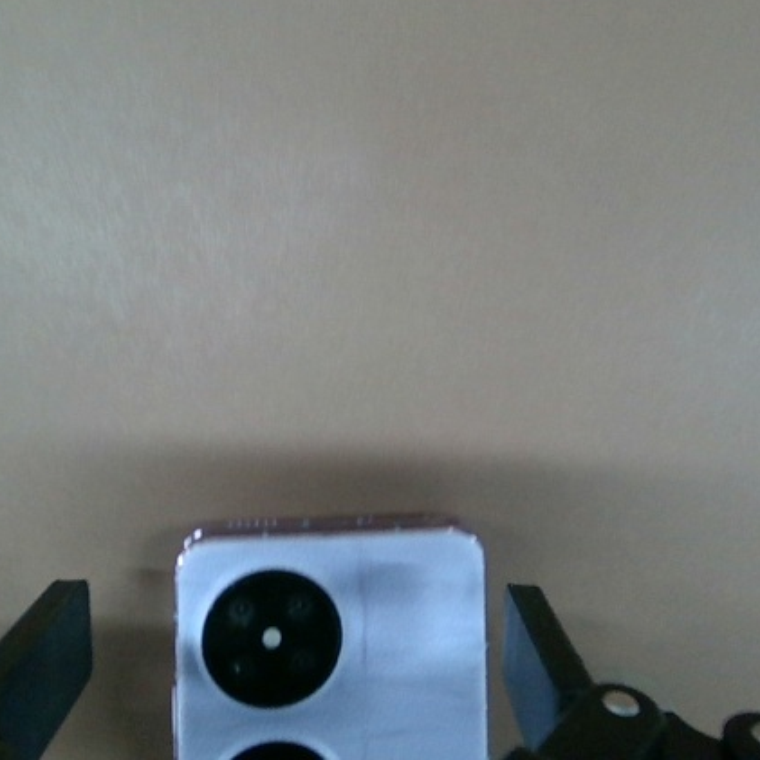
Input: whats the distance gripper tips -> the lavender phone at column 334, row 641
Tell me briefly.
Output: About 2.5 centimetres straight-line.
